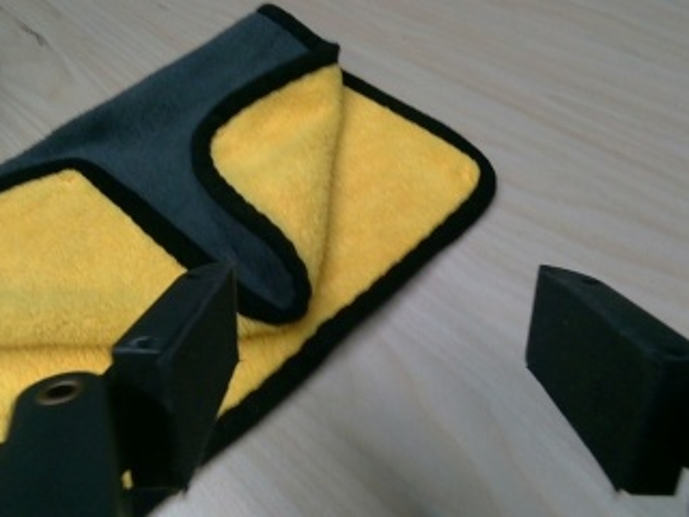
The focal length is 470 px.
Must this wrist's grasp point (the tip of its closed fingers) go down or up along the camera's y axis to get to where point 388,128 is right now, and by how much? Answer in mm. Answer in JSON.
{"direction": "up", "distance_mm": 73}

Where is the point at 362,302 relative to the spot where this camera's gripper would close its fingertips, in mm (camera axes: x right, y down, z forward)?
(0, 11, 69)

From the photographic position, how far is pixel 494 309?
179mm

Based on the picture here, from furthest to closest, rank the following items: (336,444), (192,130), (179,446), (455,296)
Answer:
(192,130), (455,296), (336,444), (179,446)

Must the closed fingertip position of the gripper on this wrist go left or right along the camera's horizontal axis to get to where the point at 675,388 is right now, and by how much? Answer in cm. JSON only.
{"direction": "right", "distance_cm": 4.0}

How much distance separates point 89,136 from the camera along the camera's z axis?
0.238m

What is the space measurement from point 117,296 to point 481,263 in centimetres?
14.6

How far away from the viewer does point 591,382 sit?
81 mm

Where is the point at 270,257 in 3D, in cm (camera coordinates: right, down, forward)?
(-2.9, 0.0, 18.3)

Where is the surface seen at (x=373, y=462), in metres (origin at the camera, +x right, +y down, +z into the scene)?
(0.009, 0.065, 0.150)

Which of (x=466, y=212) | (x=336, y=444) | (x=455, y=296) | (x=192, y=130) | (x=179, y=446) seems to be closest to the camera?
(x=179, y=446)

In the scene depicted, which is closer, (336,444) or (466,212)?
(336,444)

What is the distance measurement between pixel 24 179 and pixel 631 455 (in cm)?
25.2

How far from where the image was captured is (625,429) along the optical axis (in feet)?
0.239

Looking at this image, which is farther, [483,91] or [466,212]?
[483,91]

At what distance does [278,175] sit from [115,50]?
19.0cm

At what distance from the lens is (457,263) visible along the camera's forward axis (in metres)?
0.192

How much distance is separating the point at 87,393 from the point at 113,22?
1.154 ft

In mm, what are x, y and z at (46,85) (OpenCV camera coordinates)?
(-189, -110, 291)

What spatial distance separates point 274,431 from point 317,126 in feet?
0.463

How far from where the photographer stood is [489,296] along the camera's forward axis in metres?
0.182

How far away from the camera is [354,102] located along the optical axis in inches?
9.93

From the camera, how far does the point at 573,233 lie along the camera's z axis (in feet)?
0.643

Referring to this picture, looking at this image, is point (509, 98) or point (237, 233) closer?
point (237, 233)

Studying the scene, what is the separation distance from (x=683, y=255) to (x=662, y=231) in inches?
0.51

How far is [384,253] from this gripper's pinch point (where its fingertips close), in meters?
0.083

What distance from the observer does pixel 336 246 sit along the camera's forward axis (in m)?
0.197
